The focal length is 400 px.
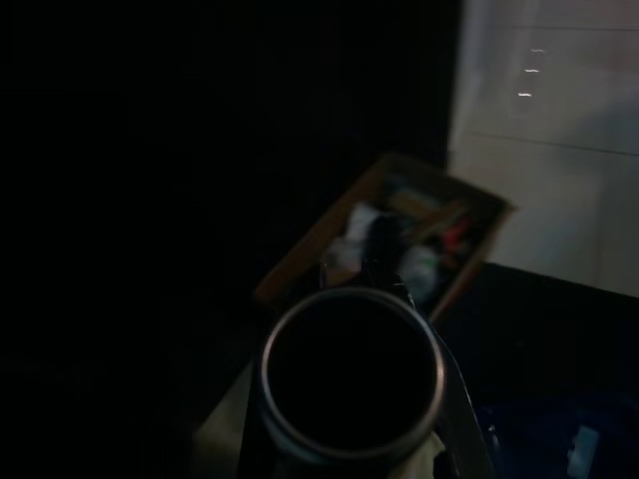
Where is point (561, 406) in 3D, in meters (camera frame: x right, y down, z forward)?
(0.313, 0.213, 0.513)

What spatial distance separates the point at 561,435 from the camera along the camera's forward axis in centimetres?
49.2

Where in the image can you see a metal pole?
(350, 374)

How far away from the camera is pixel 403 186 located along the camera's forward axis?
641 mm

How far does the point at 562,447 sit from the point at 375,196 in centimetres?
41.8

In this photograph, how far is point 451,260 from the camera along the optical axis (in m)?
0.56

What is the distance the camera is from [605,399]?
1.666ft

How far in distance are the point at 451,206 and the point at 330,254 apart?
19.8 cm

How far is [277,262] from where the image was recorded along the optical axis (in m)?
0.58

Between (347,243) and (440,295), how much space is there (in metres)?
0.15

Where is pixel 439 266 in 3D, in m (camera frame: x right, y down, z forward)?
(0.165, 0.034, 0.553)

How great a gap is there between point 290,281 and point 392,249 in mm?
154

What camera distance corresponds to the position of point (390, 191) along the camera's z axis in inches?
25.35

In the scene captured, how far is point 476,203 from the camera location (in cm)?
58.3

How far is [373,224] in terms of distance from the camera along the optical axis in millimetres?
596
